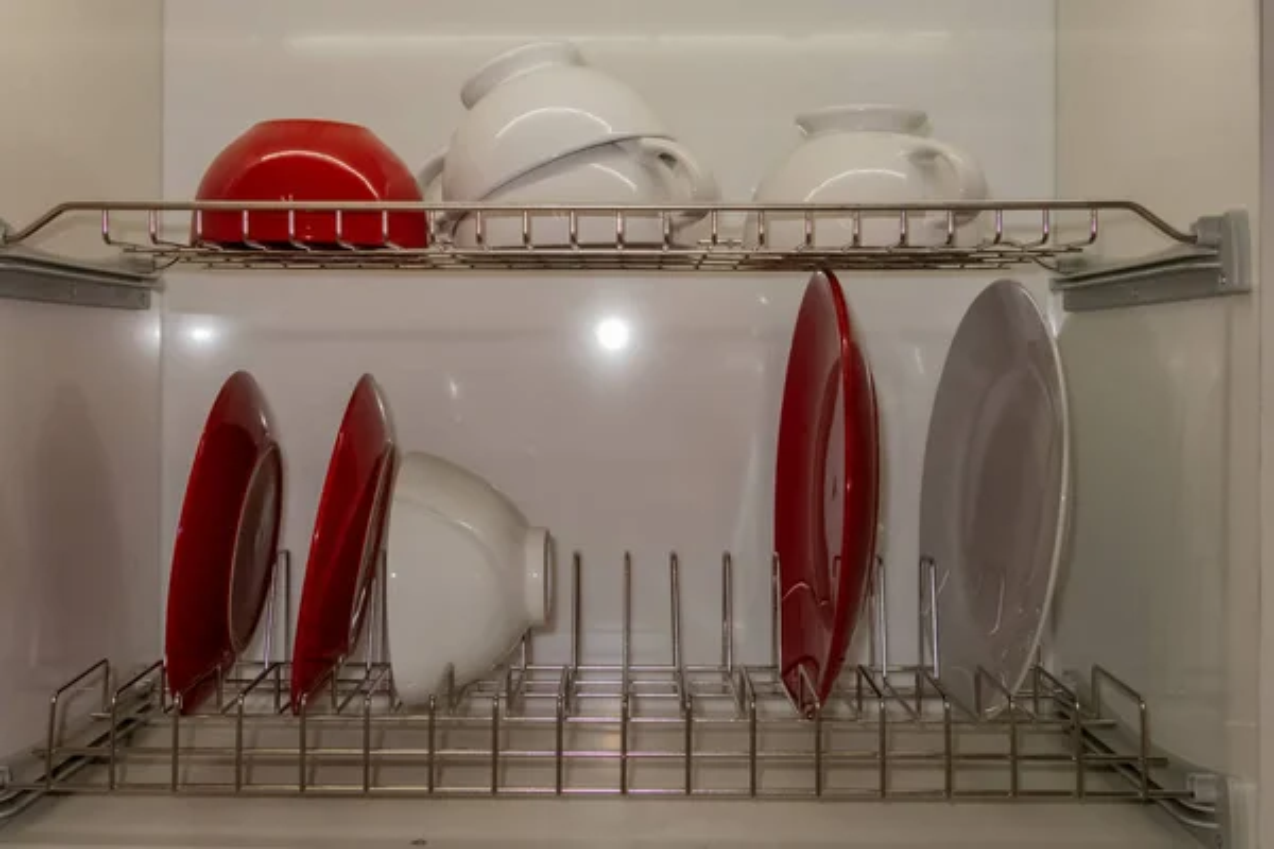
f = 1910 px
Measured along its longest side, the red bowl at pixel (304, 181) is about thirteen centimetres.
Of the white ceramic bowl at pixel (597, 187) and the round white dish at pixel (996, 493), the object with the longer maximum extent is the round white dish.
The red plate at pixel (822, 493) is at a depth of one hundred twenty-one centimetres.
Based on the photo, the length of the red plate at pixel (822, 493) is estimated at twenty-seven centimetres.
